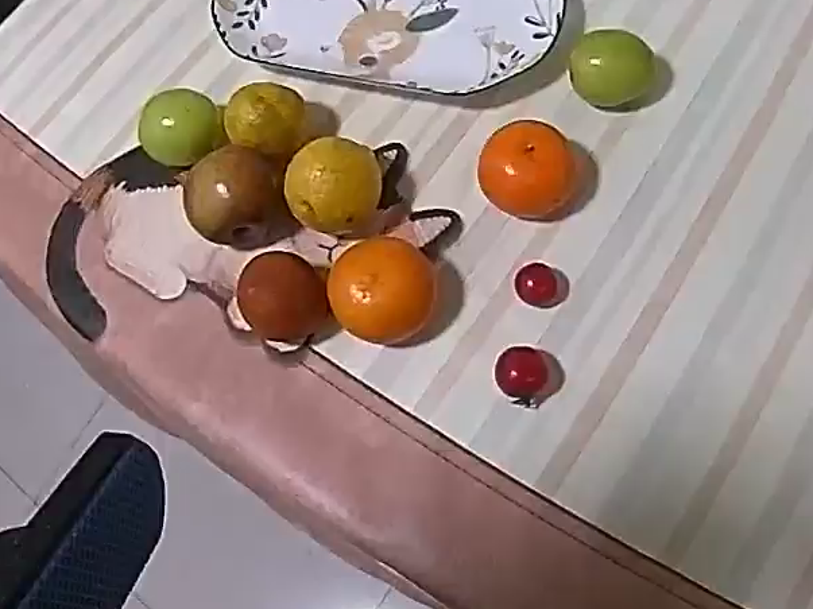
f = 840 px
Prompt: Which appears later when sweeping across the photo from right to left, the orange seen at (382, 287) or the green apple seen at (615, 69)?
Response: the orange

Prompt: Knock the orange seen at (382, 287) into the green apple: which way does the green apple go on camera, right or left?
Response: right

Prompt: At the same distance, could all of the orange seen at (382, 287) be captured in a frame sized to just contain the oval floral plate seen at (367, 2)?
Response: yes

Prompt: Which of the green apple or the orange seen at (382, 287) has the larger y coordinate if y increases downward in the image?
Response: the orange

